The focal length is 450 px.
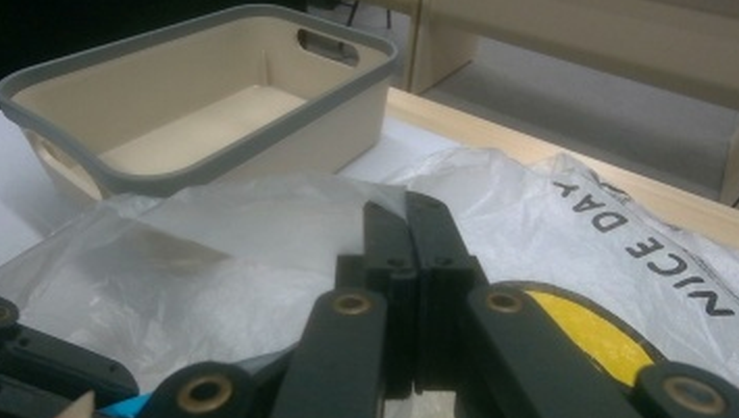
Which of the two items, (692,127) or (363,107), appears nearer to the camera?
(363,107)

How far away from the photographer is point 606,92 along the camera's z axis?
2.140 metres

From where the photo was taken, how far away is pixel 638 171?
5.507ft

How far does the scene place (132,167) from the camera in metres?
0.388

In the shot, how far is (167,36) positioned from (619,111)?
6.827ft

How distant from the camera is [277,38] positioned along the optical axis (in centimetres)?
47.9

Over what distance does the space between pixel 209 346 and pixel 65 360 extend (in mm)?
110

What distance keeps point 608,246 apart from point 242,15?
406 mm

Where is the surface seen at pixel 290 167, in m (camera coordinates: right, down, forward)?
(-0.059, -0.031, 0.337)

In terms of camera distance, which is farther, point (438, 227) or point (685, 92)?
point (685, 92)

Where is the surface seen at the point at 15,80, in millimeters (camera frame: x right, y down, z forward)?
(-252, -92, 313)

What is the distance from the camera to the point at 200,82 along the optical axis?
455 millimetres

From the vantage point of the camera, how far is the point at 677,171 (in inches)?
66.80

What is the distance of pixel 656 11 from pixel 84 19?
1.453m

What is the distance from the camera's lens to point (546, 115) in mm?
1939

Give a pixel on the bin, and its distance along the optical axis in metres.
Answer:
(180, 107), 0.447 metres

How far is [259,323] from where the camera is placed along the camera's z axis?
26.4 centimetres

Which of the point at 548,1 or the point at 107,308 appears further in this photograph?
the point at 548,1
